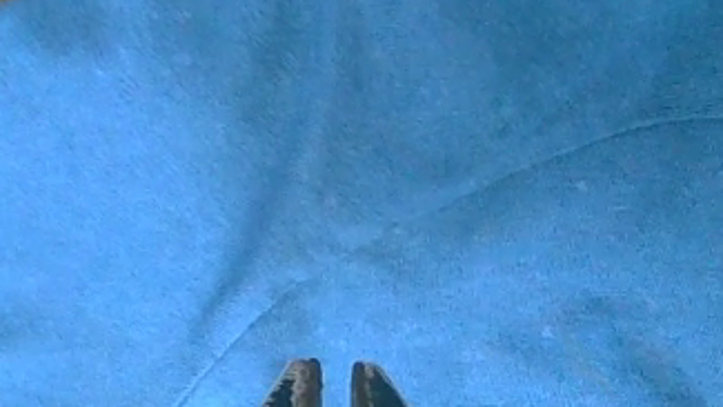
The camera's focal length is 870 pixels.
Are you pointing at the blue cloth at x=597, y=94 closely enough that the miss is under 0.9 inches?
no
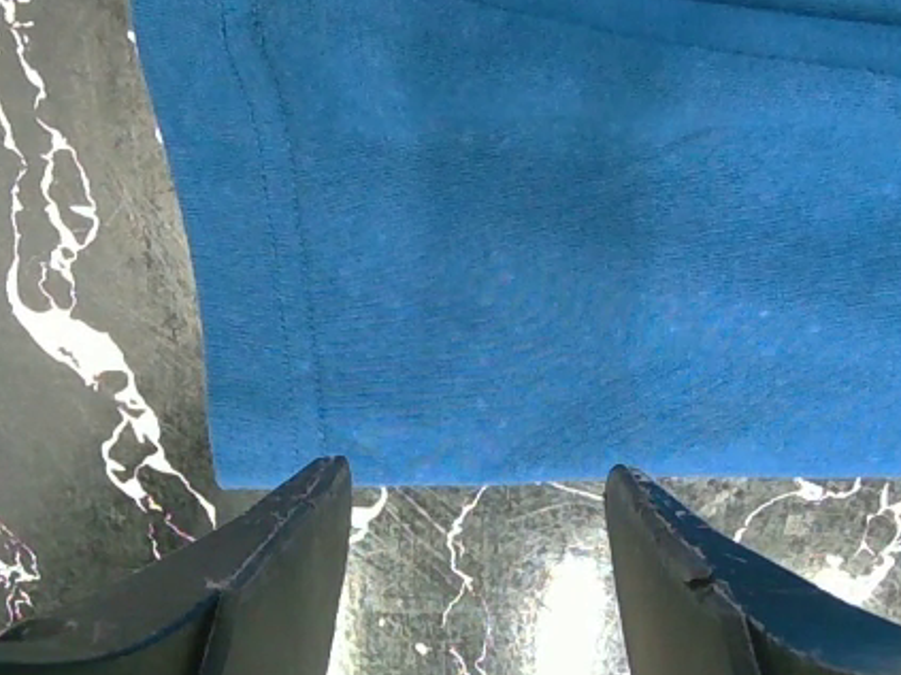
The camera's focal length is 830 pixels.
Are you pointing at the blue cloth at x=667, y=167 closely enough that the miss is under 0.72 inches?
no
